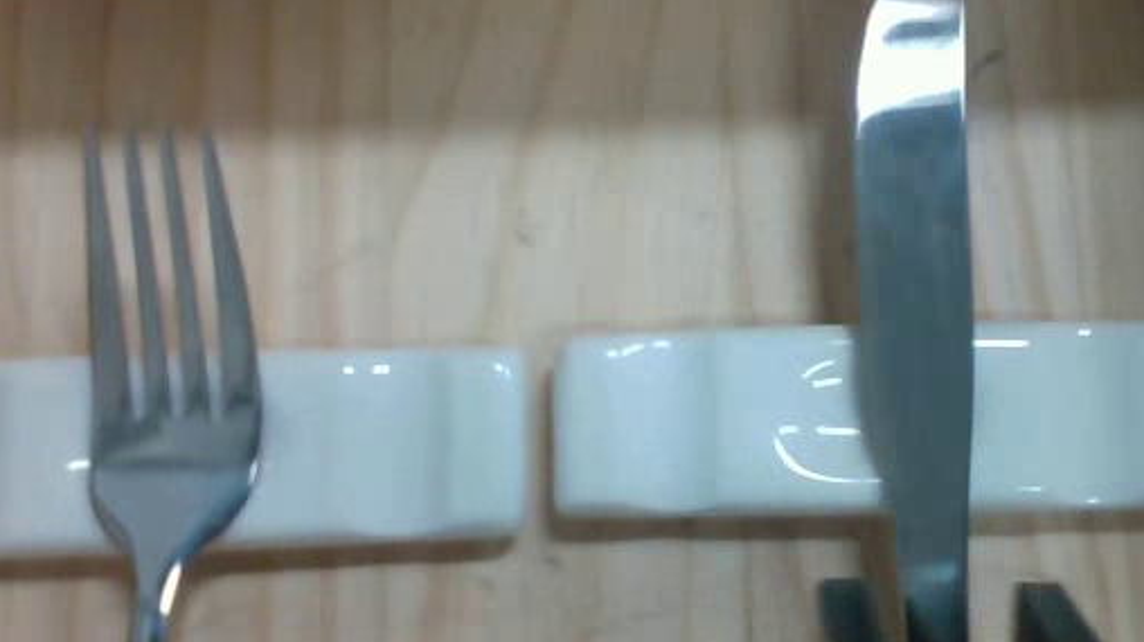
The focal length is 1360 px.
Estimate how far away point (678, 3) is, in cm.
26.4
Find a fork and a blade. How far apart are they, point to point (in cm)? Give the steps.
Fork: at (172, 460), depth: about 22.9 cm
Blade: at (913, 219), depth: about 24.6 cm
Gap across the image: about 13.3 cm
Depth gap = 24.6 - 22.9 = 1.7 cm
Distance = sqrt(gap across the image^2 + depth gap^2) = sqrt(13.3^2 + 1.7^2) = 13.4 cm
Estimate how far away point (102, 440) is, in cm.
23.0
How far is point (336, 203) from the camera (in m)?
0.253
